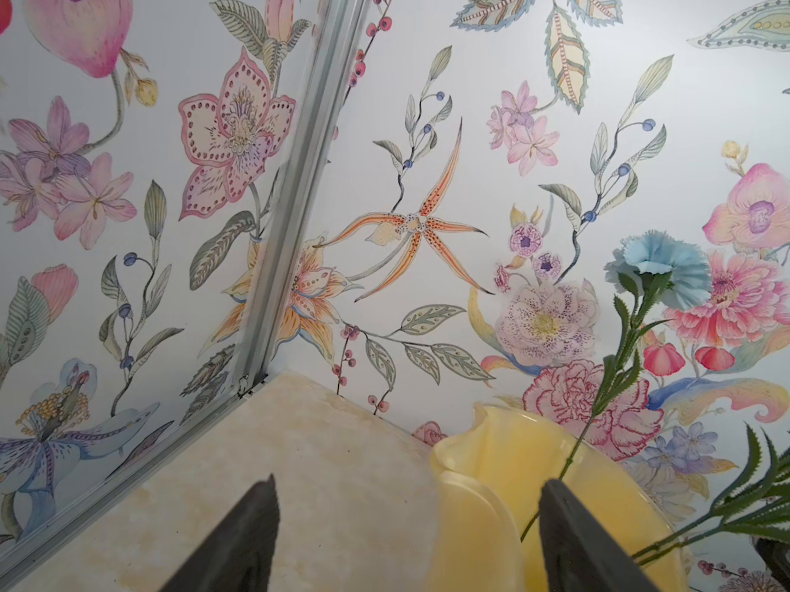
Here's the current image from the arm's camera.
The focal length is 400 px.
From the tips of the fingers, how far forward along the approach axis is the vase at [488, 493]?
62mm
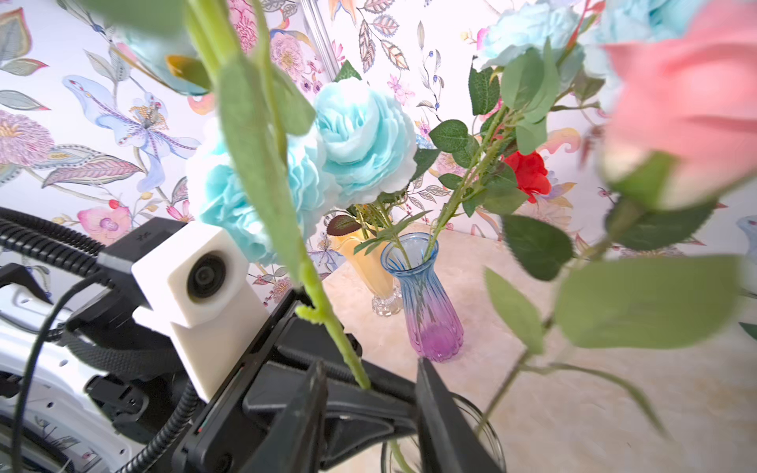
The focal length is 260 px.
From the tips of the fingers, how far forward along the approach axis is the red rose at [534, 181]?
269mm
